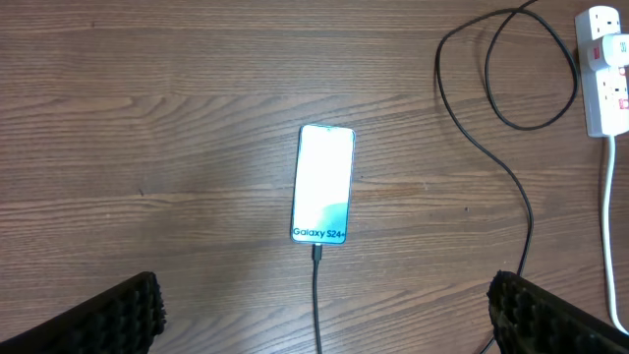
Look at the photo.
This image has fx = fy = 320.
- After a horizontal flip of the picture, would the phone sit further to the right or left than the white adapter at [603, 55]?
- Right
- With the camera held level facing north, which way from centre lies the white adapter, west or east?
- East
